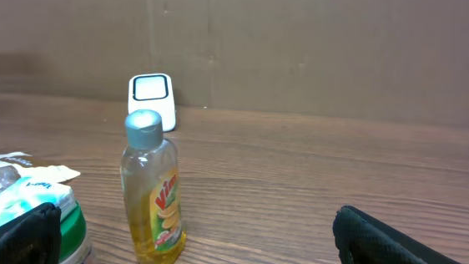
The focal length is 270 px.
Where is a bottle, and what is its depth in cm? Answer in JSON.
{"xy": [149, 162], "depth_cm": 23.5}
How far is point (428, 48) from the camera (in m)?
0.490
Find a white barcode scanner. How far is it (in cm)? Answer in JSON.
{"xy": [151, 96], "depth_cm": 54.8}
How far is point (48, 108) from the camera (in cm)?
69.0
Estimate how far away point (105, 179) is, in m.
0.416
